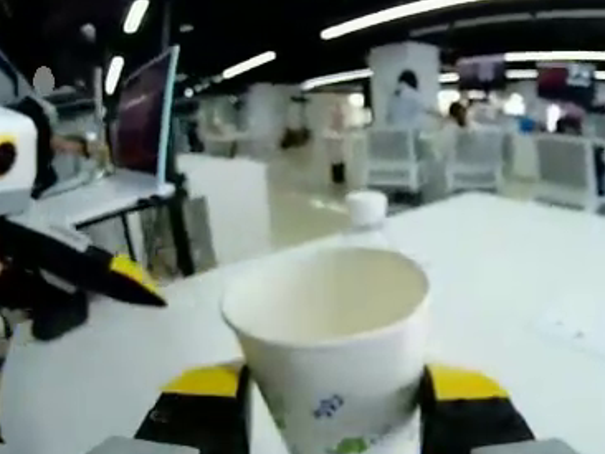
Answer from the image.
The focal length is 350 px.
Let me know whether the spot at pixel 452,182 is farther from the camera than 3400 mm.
no
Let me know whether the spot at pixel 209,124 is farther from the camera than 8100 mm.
no
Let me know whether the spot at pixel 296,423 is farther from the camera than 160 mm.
no
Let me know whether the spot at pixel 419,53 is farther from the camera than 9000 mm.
no
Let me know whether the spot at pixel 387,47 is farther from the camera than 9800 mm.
no
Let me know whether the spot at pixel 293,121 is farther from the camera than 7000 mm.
no
